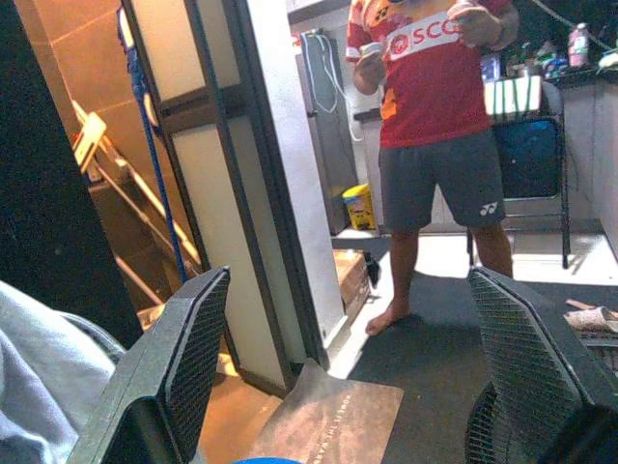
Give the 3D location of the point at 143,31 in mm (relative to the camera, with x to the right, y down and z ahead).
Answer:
(-476, -554, 1121)

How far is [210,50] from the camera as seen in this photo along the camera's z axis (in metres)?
1.05

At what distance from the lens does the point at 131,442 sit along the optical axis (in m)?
0.07

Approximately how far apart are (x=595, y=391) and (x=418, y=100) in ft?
3.94

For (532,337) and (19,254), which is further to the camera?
(19,254)

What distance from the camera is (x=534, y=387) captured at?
3.19 inches

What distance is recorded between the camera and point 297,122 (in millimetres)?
1232

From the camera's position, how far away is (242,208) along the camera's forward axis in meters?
1.05

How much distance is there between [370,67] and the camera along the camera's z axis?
113.5 cm

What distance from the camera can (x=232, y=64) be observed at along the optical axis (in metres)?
1.05

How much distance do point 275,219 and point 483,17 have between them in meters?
0.75

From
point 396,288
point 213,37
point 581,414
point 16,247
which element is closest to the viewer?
point 581,414

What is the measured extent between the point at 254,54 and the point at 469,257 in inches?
51.44

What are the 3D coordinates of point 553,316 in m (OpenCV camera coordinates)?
(0.052, 0.019, 0.083)

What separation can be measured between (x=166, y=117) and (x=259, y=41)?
0.35 meters

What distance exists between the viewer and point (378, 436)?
106.7 centimetres

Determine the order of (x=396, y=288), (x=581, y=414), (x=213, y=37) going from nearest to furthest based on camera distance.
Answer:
1. (x=581, y=414)
2. (x=213, y=37)
3. (x=396, y=288)

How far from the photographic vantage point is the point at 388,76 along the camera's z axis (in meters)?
1.20

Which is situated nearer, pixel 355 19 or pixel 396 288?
pixel 355 19

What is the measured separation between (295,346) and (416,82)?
35.39 inches

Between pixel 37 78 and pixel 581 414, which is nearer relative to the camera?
pixel 581 414

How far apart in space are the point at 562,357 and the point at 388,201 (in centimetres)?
126.1

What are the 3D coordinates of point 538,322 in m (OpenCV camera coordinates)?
(0.048, 0.020, 0.082)
